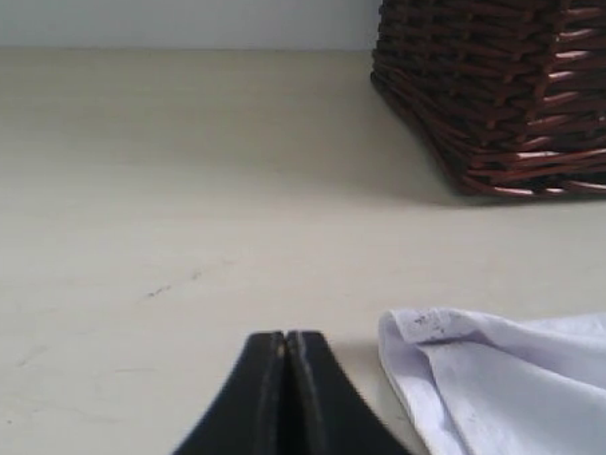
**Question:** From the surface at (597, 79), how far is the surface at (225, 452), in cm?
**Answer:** Approx. 39.3 cm

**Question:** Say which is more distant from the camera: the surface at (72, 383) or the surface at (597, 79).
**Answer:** The surface at (597, 79)

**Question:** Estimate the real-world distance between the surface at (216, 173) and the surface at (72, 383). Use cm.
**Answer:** Approx. 19.6 cm

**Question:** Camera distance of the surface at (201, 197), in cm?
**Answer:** Approx. 44.2 cm

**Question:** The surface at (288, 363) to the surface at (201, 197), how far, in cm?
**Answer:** Approx. 34.9 cm

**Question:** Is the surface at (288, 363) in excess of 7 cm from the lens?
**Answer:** Yep

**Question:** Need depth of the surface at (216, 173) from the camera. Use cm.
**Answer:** Approx. 46.7 cm

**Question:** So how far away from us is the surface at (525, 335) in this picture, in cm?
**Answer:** Approx. 35.7 cm

